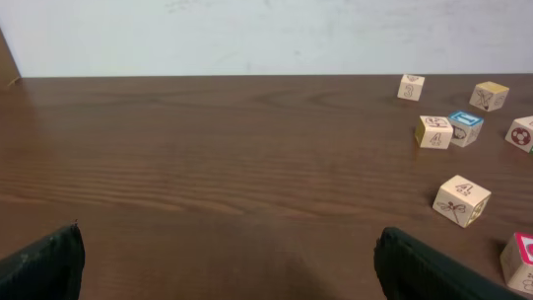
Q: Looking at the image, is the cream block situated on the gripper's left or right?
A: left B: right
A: B
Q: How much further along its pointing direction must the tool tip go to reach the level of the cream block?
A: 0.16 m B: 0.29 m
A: A
